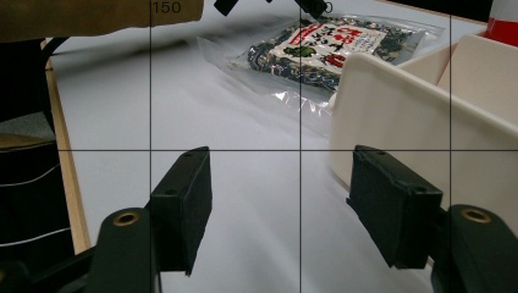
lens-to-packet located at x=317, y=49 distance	298 millimetres
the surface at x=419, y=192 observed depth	67 millimetres
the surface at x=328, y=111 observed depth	214 millimetres
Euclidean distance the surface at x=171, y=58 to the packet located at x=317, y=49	187 millimetres
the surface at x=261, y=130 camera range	228 millimetres
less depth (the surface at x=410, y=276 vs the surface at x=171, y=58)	The surface at x=410, y=276
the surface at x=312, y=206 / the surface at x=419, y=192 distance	104 millimetres
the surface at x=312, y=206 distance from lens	168 millimetres
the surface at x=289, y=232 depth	156 millimetres
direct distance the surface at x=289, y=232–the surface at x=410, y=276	64 millimetres
